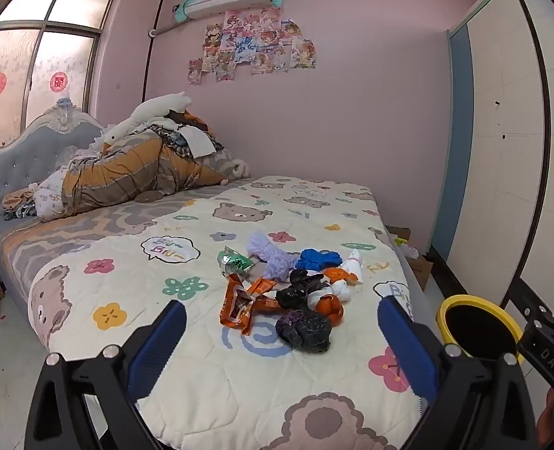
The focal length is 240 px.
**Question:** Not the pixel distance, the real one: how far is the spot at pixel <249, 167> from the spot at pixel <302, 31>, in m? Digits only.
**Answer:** 1.340

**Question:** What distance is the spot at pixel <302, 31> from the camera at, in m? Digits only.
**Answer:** 1.523

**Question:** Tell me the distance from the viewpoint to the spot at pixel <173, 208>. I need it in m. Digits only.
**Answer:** 1.001

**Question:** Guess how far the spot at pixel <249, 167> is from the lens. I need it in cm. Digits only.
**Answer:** 203.2

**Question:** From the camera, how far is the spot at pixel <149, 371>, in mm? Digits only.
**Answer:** 67

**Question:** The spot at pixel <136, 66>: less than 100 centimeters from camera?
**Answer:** No

